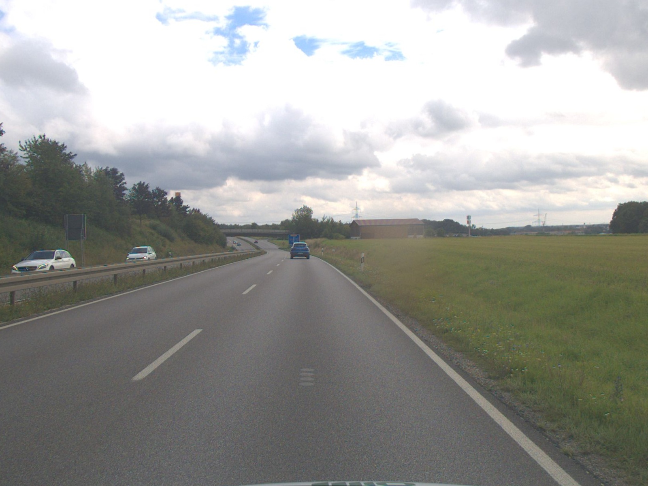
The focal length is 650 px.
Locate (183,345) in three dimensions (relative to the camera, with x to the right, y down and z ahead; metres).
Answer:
(-2.06, 1.43, 9.64)

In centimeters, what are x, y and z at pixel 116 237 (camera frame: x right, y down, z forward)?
(-2528, -62, 7987)

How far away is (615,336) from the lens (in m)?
11.2

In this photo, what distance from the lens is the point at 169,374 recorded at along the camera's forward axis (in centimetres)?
759

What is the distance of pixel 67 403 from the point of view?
6.23 metres

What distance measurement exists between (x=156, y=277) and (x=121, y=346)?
1782 centimetres

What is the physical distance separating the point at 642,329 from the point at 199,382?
307 inches

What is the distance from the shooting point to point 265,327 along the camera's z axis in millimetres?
11686

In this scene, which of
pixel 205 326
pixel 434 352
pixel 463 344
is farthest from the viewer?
pixel 205 326

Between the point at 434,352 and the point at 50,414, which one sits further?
the point at 434,352

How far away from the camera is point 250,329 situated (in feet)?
37.3

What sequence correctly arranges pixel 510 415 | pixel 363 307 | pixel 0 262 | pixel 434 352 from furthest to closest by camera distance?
1. pixel 0 262
2. pixel 363 307
3. pixel 434 352
4. pixel 510 415

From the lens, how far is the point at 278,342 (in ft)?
32.7

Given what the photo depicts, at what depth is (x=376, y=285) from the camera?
21.7 meters

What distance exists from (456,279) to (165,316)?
13.6m

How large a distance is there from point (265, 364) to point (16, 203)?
189 ft

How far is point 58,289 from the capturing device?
17801 millimetres

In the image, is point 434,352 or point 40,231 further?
point 40,231

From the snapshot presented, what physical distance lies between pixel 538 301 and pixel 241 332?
841cm

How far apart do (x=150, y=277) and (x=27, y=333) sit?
14.3m

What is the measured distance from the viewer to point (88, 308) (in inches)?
597

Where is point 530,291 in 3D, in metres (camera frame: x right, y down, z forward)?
(5.54, 1.24, 17.52)

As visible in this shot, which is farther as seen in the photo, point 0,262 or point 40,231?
point 40,231
